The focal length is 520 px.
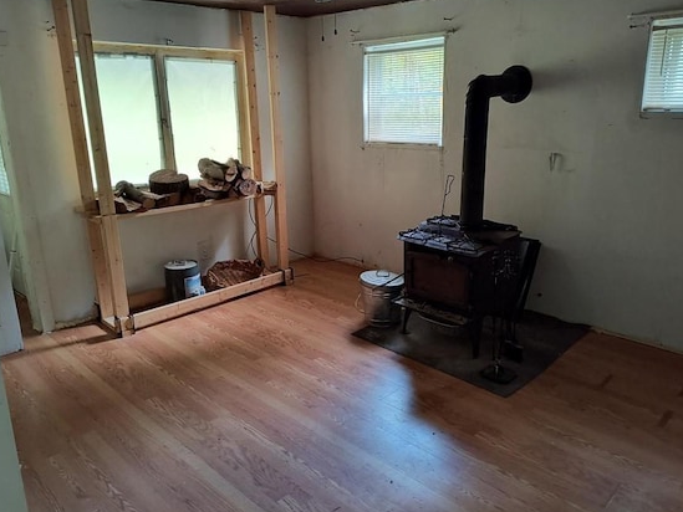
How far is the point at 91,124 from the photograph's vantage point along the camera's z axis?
3462 millimetres

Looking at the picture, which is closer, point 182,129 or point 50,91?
point 50,91

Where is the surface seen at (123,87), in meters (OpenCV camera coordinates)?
(-1.65, -1.28, 3.94)

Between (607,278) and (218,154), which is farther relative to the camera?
(218,154)

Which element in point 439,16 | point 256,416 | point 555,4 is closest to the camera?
point 256,416

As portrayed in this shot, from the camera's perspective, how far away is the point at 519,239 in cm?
358

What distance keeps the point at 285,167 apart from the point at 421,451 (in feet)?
11.1

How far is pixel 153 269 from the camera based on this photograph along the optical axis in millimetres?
4327

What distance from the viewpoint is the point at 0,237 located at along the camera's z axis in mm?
3393

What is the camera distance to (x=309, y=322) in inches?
155

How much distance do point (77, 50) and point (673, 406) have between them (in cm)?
413

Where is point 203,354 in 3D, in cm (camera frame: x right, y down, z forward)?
(-91, 65, 346)

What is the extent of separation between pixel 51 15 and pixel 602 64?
143 inches

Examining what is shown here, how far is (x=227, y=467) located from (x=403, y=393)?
1.07 m

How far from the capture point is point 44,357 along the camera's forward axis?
347cm

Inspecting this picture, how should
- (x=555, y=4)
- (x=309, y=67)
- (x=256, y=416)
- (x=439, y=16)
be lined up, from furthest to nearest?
(x=309, y=67) > (x=439, y=16) > (x=555, y=4) > (x=256, y=416)

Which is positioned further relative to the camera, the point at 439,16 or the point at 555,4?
the point at 439,16

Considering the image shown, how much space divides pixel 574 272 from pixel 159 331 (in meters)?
3.03

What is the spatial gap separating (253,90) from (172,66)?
69cm

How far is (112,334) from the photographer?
3.77 m

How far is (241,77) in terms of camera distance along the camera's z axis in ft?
15.1

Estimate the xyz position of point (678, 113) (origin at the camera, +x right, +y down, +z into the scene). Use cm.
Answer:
(201, -85, 308)

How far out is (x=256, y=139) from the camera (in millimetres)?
4625
